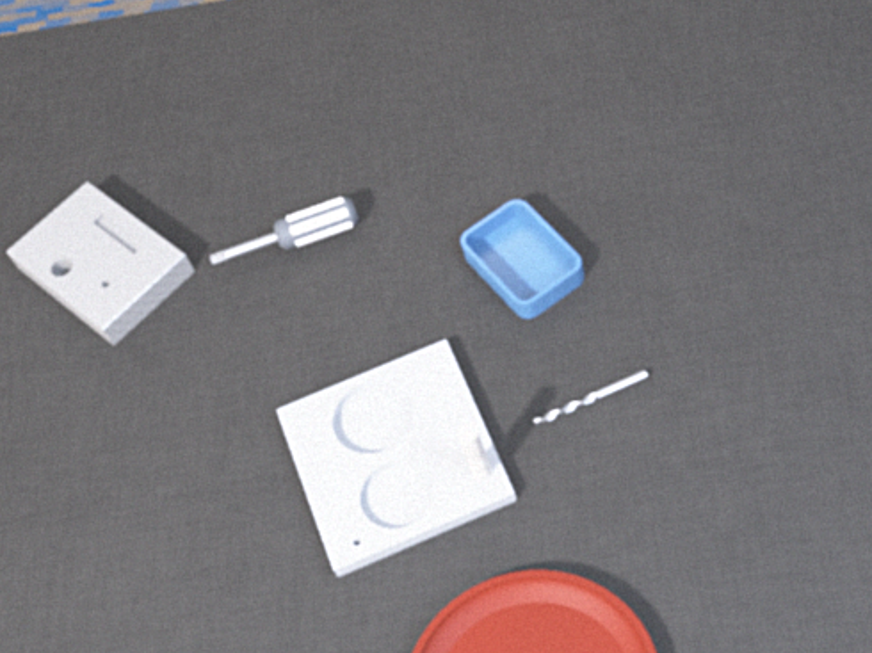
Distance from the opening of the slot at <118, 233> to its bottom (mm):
4 mm
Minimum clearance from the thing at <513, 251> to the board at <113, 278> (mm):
173 mm
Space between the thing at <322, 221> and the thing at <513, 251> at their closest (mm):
72 mm
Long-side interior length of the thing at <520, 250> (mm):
64 mm
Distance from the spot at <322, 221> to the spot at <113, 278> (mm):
133 mm
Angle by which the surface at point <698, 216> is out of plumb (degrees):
90 deg
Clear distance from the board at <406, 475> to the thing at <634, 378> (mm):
27 mm
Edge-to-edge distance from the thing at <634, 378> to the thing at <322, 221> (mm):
183 mm
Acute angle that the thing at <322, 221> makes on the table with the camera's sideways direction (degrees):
17 deg
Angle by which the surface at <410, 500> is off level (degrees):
0 deg
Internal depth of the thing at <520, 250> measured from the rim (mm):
13 mm
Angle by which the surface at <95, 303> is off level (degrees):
0 deg
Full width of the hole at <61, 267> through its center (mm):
14 mm
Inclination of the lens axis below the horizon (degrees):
56 deg
